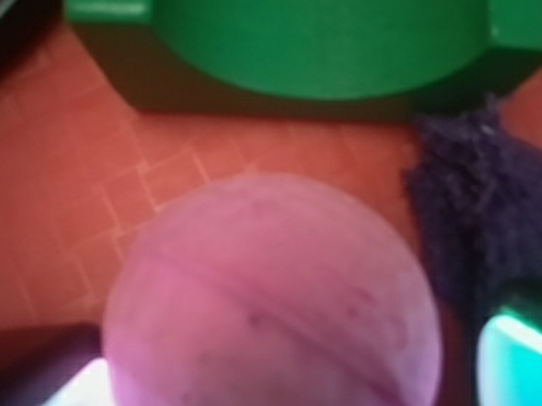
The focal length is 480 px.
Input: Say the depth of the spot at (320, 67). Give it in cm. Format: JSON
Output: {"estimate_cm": 7.3}
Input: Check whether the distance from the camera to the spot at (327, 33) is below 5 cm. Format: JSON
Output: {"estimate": false}
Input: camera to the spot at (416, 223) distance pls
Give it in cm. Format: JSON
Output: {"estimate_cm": 7.9}
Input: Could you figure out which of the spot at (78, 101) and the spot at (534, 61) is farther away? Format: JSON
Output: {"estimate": "spot at (78, 101)"}
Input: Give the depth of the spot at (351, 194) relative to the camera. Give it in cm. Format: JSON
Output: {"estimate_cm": 8.1}
